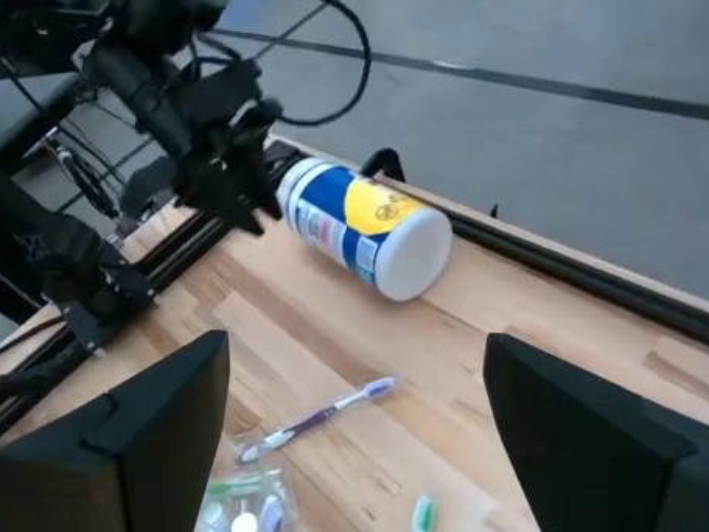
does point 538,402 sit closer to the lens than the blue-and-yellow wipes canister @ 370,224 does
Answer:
Yes
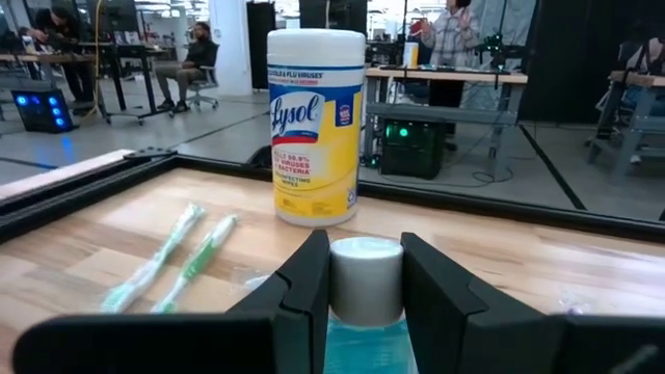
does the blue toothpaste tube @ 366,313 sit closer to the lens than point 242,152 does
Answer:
Yes
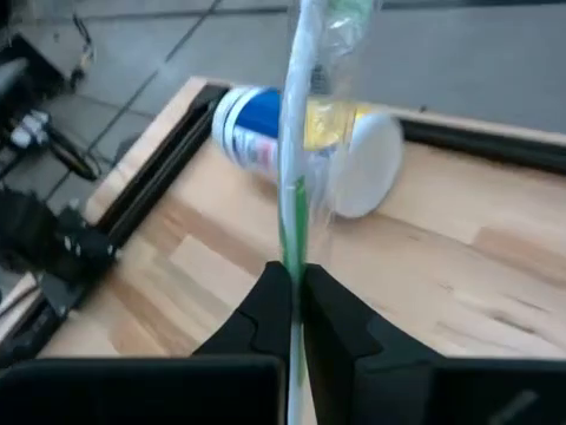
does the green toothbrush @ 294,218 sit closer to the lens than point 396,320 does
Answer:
Yes
